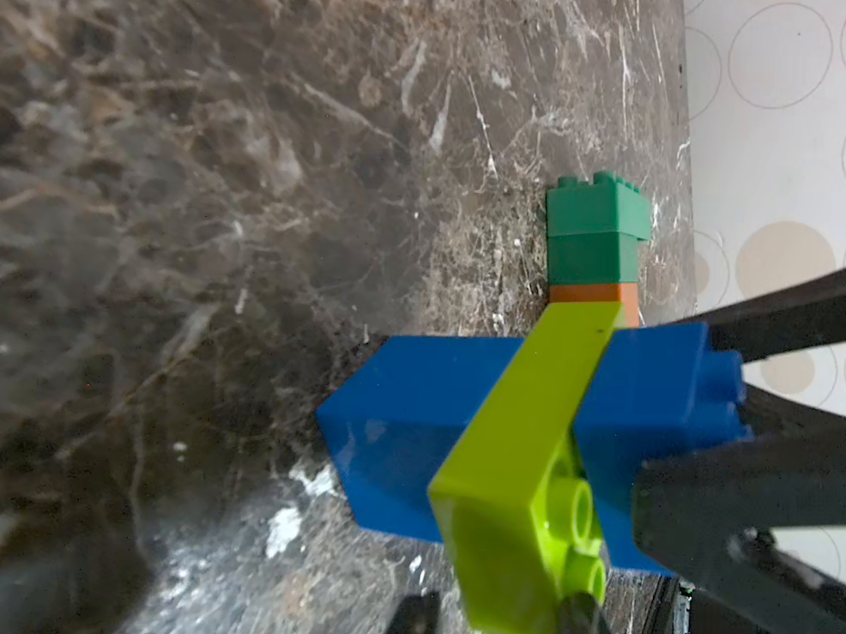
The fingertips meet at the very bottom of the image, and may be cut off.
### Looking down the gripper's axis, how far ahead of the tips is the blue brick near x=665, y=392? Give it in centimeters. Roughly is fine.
2 cm more.

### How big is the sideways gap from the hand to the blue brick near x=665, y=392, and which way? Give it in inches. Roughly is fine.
About 1 in right.

